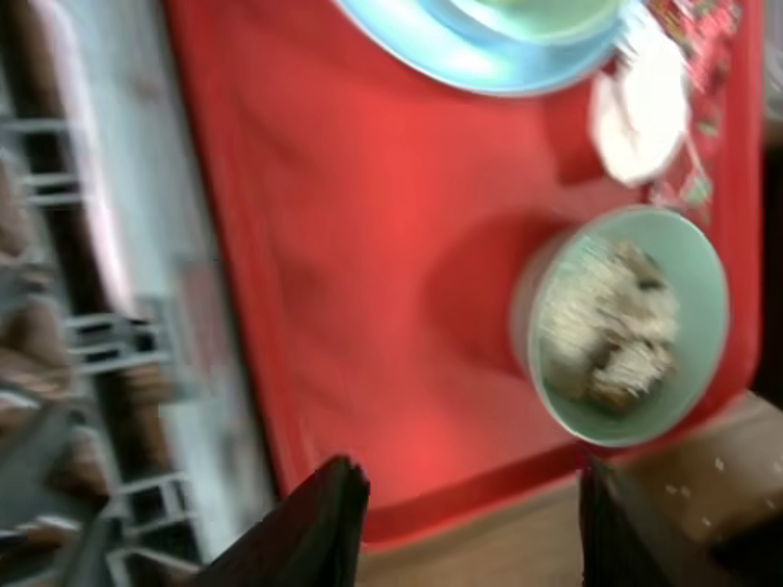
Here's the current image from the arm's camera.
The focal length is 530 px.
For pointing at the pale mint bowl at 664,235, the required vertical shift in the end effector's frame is down.
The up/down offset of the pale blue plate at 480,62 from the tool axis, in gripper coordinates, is 6.1 cm up.
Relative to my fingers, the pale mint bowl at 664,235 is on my right.
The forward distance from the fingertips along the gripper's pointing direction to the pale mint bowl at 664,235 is 19.3 cm.
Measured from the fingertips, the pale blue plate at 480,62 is 19.6 cm away.
